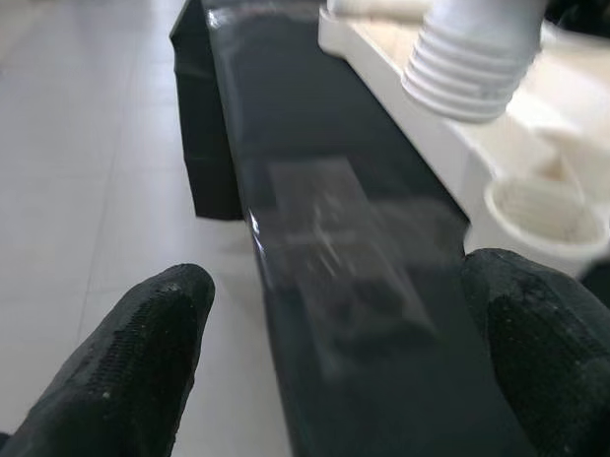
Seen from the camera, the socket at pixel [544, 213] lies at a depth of 21.9 centimetres.
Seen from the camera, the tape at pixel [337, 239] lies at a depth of 24.7 centimetres.
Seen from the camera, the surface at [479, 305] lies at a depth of 8.7 centimetres.
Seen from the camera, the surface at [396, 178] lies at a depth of 29.6 centimetres.
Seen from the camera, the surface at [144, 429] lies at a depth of 6.4 centimetres.
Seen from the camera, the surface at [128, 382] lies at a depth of 6.2 centimetres.
